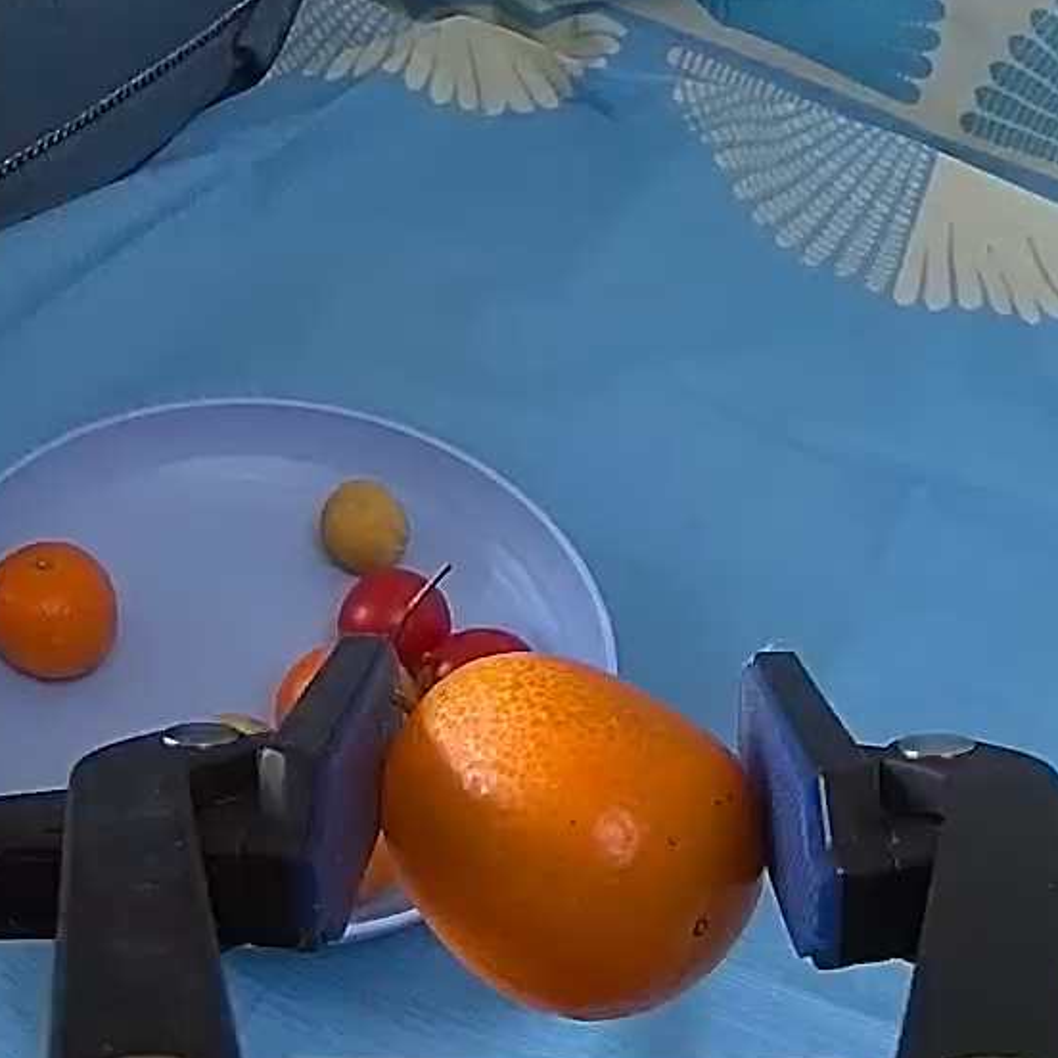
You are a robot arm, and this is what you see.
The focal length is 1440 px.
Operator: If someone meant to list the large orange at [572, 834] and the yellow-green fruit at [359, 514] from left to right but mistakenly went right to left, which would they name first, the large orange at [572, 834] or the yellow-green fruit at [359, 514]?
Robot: the large orange
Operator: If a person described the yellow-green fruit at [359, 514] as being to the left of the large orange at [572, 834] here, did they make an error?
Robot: no
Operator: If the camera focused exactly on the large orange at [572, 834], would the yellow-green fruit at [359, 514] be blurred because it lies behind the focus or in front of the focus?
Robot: behind the focus
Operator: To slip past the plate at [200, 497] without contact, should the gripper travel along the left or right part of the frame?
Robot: right
